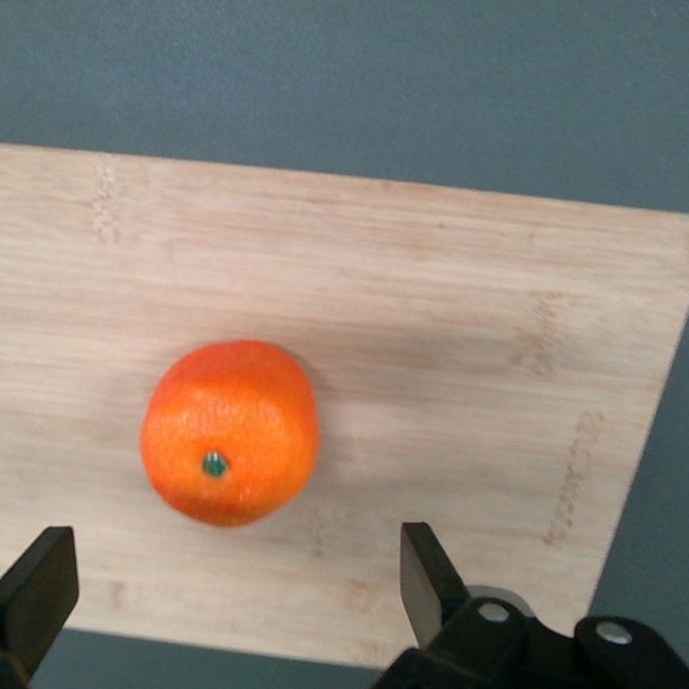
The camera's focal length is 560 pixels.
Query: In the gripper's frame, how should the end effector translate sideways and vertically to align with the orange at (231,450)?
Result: Left by 0.5cm and up by 2.5cm.
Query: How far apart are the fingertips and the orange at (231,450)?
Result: 4.0cm.
